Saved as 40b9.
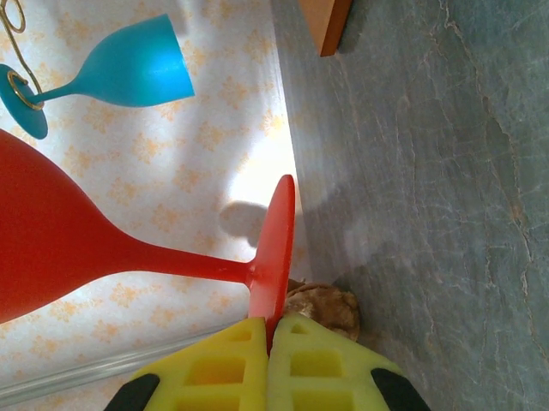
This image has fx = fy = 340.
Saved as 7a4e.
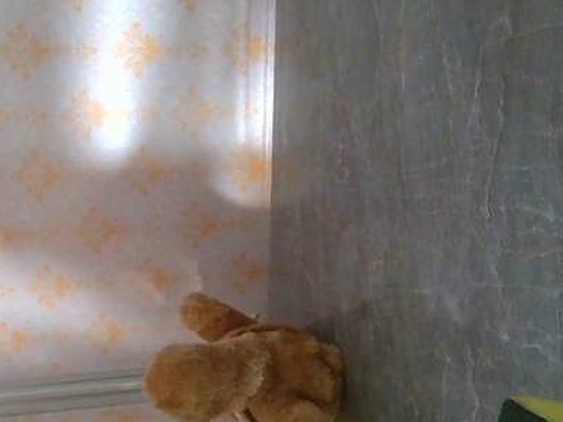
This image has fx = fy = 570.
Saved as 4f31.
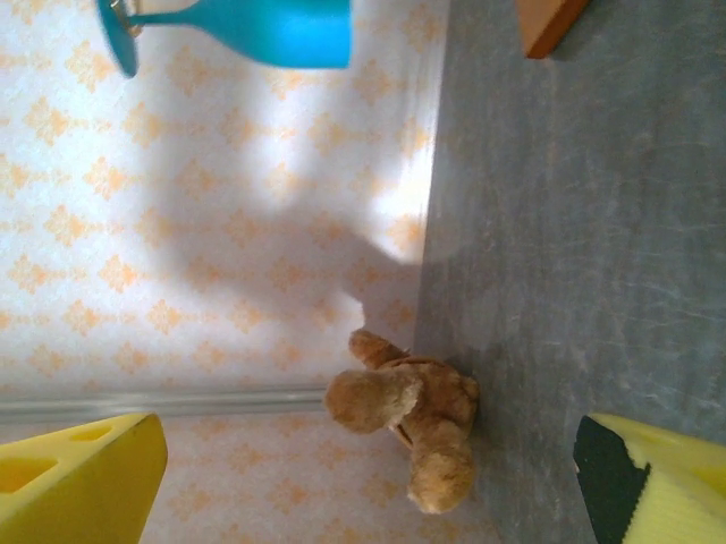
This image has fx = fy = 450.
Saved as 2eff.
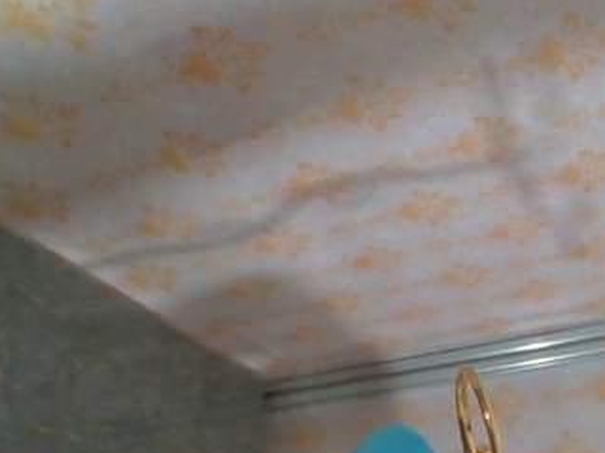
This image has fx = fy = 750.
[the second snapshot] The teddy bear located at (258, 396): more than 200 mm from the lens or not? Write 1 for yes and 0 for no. 1
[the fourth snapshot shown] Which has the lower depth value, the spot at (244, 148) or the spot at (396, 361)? the spot at (244, 148)
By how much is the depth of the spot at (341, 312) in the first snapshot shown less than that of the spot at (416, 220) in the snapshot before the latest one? 213 mm
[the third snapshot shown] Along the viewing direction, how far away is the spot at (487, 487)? about 479 mm
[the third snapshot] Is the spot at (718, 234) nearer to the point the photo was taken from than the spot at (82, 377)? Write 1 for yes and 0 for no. 1
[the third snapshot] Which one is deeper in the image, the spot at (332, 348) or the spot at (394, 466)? the spot at (332, 348)
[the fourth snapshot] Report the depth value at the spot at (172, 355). about 727 mm
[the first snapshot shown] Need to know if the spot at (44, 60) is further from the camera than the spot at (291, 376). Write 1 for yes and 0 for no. 1
